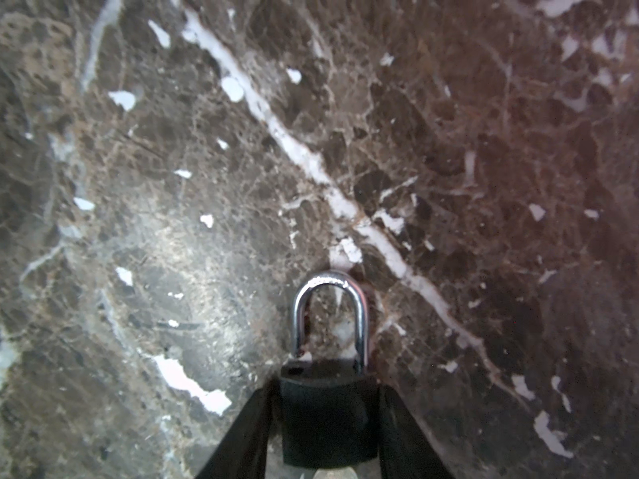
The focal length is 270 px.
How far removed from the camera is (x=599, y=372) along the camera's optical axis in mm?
98

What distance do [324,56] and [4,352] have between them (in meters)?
0.146

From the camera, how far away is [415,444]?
2.53 inches

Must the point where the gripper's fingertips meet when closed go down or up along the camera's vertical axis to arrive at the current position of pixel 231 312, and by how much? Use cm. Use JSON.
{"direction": "up", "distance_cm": 2.9}

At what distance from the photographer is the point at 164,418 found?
0.313 ft

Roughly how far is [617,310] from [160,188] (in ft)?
0.552

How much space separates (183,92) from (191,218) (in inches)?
1.53

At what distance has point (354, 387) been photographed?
0.084 m

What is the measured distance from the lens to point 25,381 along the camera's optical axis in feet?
0.308

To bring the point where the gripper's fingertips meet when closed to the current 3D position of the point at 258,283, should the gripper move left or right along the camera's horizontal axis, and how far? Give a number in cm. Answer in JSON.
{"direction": "left", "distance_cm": 2.1}

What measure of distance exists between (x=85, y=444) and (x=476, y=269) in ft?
0.501

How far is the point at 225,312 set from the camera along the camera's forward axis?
0.094 meters

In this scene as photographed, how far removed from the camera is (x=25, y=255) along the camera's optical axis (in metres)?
0.092

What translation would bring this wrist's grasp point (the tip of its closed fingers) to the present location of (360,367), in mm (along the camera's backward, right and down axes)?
(0, 15, -11)

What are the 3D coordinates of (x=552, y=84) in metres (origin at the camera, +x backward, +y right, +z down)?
(-0.093, 0.080, -0.049)

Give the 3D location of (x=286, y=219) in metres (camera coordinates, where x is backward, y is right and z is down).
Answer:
(-0.093, -0.012, -0.006)

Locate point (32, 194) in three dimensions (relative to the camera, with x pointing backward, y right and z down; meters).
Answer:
(-0.091, -0.097, -0.014)

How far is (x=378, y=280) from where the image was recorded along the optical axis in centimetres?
9.4

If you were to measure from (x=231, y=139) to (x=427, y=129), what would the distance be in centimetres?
6.7

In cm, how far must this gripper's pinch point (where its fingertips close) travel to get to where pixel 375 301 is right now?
3.8

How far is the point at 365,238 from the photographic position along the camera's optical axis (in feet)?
0.308

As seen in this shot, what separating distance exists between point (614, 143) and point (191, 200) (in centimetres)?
14.8
